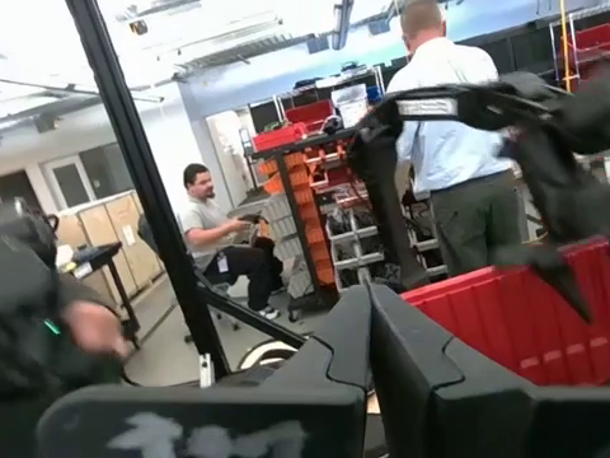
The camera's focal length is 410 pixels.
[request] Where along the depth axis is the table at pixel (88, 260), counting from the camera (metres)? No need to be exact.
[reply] 2.78
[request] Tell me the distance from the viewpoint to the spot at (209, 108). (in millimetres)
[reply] 5043
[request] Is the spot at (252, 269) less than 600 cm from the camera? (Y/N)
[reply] Y
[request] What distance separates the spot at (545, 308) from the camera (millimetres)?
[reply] 487
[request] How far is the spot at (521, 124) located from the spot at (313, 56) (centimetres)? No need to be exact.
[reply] 494
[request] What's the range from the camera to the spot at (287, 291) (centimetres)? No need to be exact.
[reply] 305
